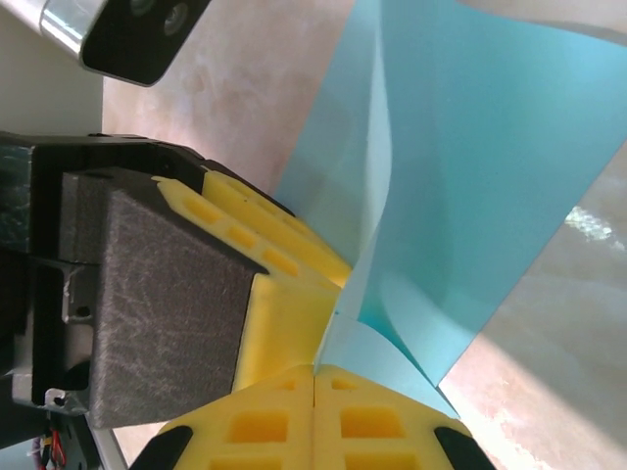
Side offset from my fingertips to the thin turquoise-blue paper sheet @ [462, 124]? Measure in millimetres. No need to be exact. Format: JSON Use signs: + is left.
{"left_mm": -42}
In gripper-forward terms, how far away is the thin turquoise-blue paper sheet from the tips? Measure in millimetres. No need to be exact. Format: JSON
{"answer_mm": 44}
